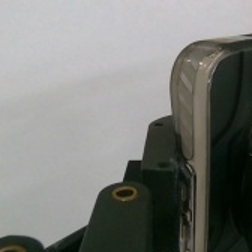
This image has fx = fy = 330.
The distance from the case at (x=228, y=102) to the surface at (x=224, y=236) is 1.5 inches.
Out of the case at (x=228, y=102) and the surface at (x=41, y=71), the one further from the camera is the surface at (x=41, y=71).
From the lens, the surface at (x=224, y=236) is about 3.4 inches away.
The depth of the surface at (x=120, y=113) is 11.8 inches.
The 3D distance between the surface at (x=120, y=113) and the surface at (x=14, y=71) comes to 3.9 inches.
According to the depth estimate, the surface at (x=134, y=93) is 12.4 inches from the camera.
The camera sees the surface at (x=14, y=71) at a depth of 11.8 inches.
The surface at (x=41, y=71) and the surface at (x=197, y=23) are 7.8 inches apart.
